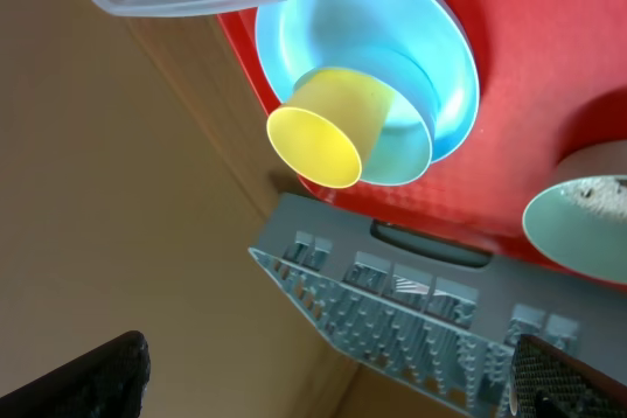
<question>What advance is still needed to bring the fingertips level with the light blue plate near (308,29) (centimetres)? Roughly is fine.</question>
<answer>26 cm</answer>
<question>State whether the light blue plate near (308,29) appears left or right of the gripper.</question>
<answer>left</answer>
